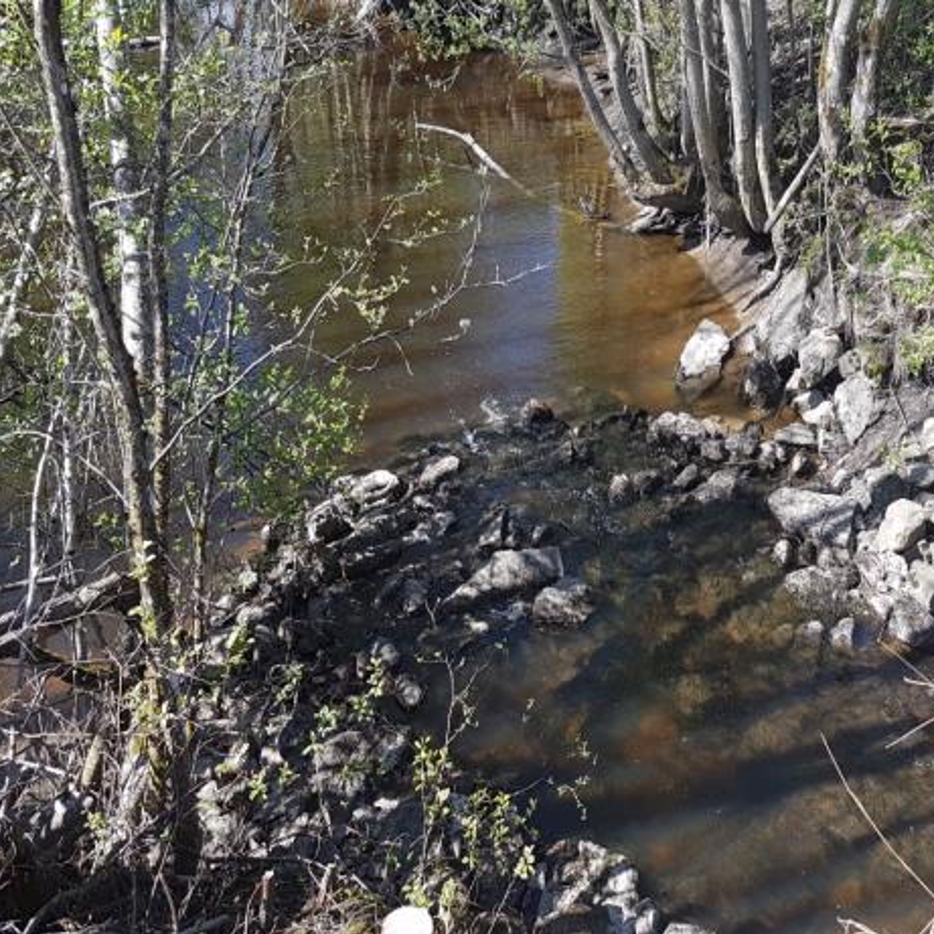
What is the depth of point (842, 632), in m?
7.95
